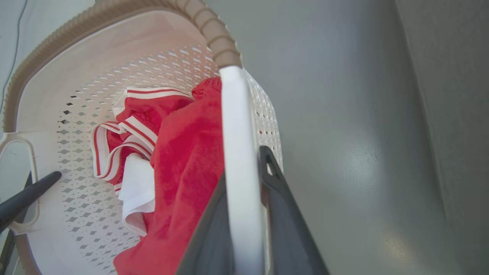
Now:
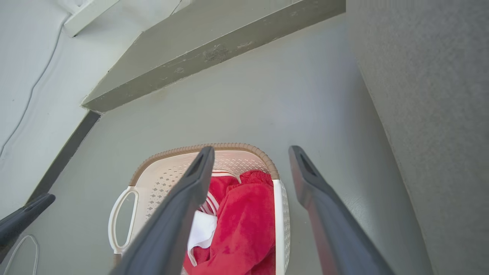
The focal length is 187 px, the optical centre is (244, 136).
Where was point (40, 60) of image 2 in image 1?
out of view
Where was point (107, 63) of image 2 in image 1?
out of view
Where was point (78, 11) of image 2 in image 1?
out of view
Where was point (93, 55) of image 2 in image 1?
out of view
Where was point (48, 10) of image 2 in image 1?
out of view
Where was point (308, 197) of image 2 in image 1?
on the gripper
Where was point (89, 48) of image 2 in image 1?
out of view
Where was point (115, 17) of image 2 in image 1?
out of view
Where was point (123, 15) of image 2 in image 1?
out of view
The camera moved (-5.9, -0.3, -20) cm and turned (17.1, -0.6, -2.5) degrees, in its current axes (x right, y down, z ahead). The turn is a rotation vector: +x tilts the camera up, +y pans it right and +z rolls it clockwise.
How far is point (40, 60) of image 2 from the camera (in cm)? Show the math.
Match in image 1: out of view, so can't triangulate
Estimated depth ≈ 62.3 cm
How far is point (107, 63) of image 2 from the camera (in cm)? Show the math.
Match in image 1: out of view, so can't triangulate
Estimated depth ≈ 76.4 cm
